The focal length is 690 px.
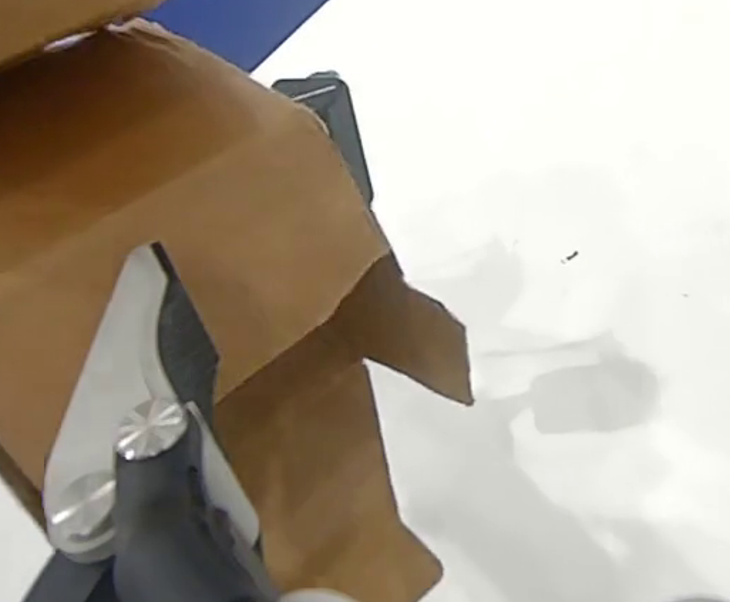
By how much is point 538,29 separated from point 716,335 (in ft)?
1.015

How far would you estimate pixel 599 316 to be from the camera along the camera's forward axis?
379 mm

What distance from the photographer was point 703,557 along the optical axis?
0.299 metres

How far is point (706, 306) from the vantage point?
345 mm

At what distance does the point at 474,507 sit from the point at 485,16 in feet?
1.349

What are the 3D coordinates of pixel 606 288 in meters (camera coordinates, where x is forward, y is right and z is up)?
(0.384, 0.143, 0.008)

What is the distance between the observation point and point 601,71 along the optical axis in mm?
462

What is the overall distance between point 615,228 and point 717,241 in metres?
0.062

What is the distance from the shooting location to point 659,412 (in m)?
0.337

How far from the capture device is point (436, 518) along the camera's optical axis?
1.259 feet

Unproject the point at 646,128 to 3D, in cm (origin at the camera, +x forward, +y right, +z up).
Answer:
(41.8, 18.8, 11.4)

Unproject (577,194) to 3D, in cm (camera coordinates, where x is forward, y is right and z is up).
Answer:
(42.6, 14.0, 7.0)

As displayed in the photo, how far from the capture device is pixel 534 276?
1.367ft

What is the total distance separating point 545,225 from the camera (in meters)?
0.428

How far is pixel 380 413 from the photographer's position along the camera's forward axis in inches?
17.16
